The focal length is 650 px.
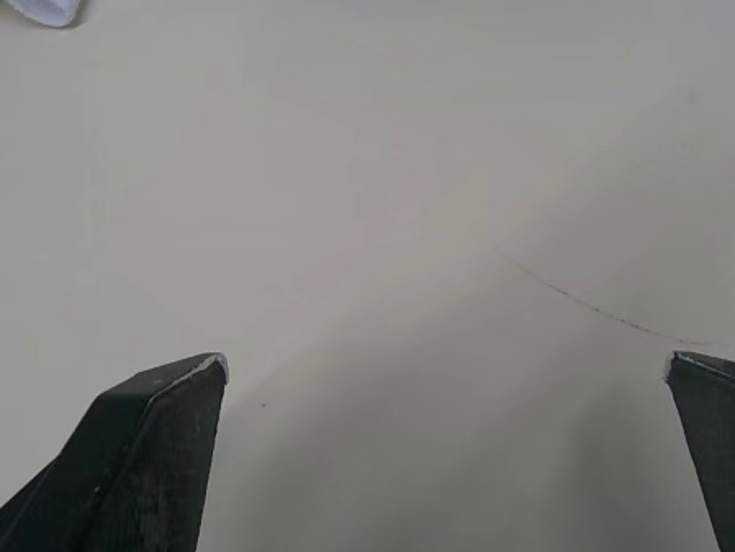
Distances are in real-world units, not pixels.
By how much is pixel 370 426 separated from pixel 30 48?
16.9 cm

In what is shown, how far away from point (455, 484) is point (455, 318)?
0.037 m

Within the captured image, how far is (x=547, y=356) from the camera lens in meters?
0.137

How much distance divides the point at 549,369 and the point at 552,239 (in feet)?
0.110

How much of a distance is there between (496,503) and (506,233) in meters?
0.064

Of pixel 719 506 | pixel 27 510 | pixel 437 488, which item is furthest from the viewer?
pixel 437 488

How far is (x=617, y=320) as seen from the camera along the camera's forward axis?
0.139m

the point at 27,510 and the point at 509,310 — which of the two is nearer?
the point at 27,510

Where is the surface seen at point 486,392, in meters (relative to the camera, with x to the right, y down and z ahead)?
(0.025, 0.025, 0.134)

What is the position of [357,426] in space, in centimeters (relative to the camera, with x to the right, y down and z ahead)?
(-0.2, 3.1, 13.2)

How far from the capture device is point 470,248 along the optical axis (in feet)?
0.504

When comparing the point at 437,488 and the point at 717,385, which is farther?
the point at 437,488

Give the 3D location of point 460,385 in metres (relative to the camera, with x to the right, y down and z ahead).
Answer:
(0.020, 0.023, 0.135)

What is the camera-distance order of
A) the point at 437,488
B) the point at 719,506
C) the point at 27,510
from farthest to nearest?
the point at 437,488 → the point at 719,506 → the point at 27,510

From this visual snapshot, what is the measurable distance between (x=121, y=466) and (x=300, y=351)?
0.080 metres

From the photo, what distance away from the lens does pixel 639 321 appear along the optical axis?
5.44 inches

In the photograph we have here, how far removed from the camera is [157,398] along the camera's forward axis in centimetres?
7.5

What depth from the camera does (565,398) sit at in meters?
0.131

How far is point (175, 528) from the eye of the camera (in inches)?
2.98

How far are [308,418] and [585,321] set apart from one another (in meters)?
0.064

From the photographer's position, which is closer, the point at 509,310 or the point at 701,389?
the point at 701,389

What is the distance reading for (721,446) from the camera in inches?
3.26

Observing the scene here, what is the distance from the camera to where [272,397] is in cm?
13.7
